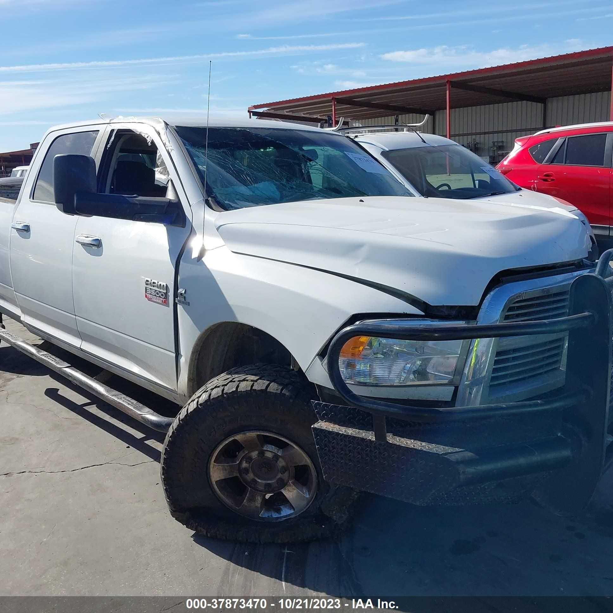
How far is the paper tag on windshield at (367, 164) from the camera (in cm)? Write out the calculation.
Edges: (346, 154), (388, 172)
Actual size ≈ 28.6 cm
Size in the image = sqrt((388 - 346)^2 + (172 - 154)^2) = 46 px
Focal length ≈ 670 px
Depth = focal length * actual size / size in the image = 670 * 28.6 / 46 = 416.6 cm
